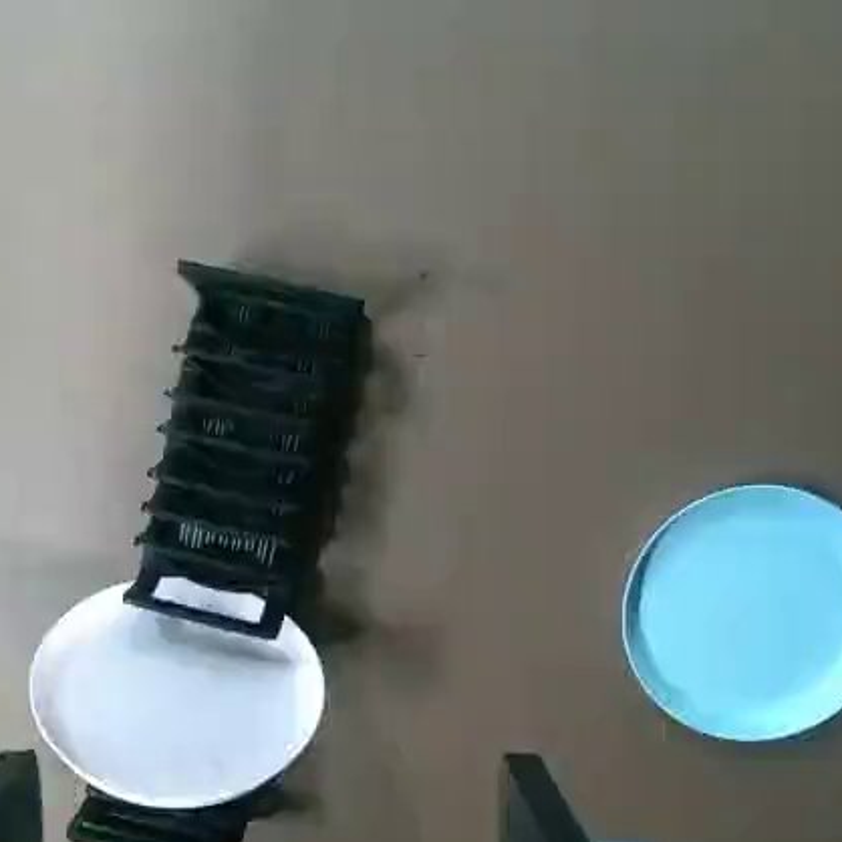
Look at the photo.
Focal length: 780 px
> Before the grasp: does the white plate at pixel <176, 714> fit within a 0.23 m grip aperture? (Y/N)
Y
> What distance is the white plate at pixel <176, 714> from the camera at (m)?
That's 0.495 m.
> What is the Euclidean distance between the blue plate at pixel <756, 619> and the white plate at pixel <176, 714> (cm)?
Approximately 41.6 cm.
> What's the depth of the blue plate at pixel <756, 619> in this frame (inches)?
Close to 22.1 in.
